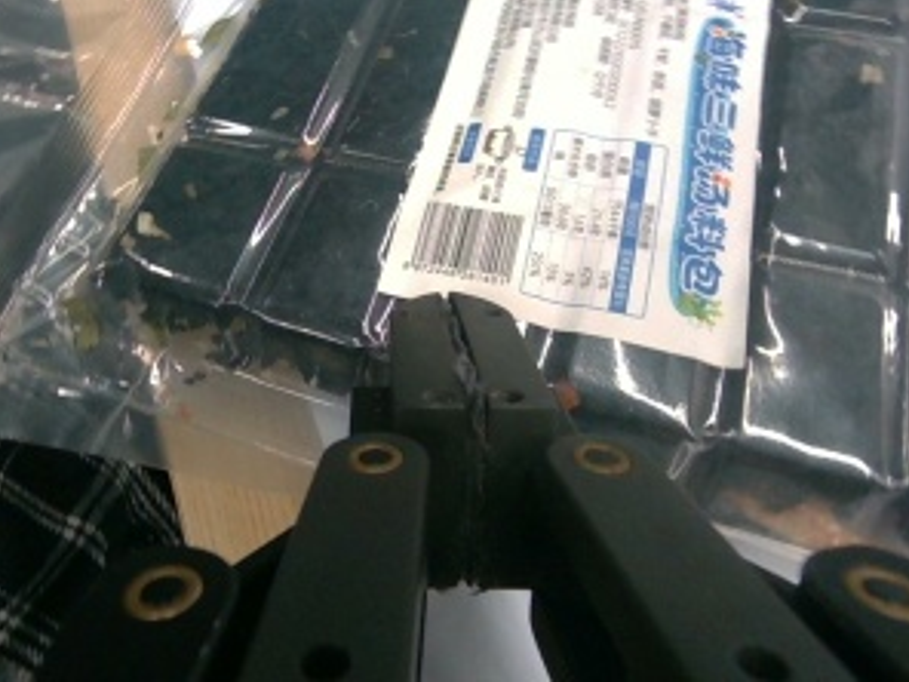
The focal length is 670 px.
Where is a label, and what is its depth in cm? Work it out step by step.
Position in the image: (588, 142)
Edge pixels: (437, 95), (756, 161)
Size in the image = sqrt((756 - 437)^2 + (161 - 95)^2) = 326 px
Real size: about 6.5 cm
Depth = focal length * real size / size in the image = 670 * 6.5 / 326 = 13.4 cm
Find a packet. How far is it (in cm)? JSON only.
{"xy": [244, 176], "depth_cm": 14.2}
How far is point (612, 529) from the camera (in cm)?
6.0
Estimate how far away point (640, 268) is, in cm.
11.1
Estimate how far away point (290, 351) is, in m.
0.120
